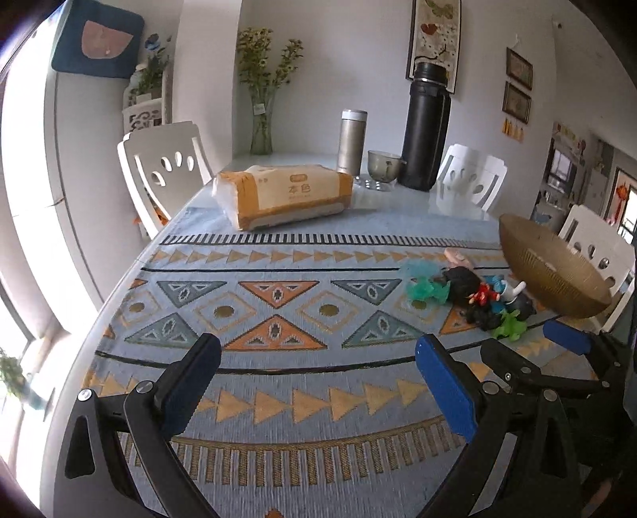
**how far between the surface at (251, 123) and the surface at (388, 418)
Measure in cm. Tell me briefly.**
Roughly 99.3 cm in a straight line.

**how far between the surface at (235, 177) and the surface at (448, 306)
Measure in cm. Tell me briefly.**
Roughly 31.2 cm in a straight line.

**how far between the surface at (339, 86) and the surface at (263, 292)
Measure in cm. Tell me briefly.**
Roughly 94.8 cm in a straight line.

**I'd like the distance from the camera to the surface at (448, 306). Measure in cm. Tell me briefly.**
That's 24.3 cm.

